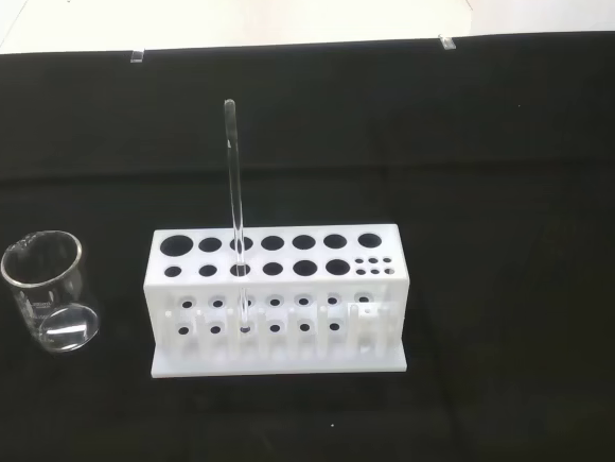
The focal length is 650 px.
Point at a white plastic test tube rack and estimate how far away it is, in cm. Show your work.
Location: (326, 286)
Edges: (148, 303), (406, 297)
Span in pixels = √((406 - 148)² + (303 - 297)²) = 258 px
Actual span ≈ 22.6 cm
Distance = focal length · actual span / span in pixels = 650 · 22.6 / 258 = 56.9 cm
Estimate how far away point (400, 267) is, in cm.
56.2
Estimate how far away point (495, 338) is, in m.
0.61
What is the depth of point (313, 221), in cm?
73.7
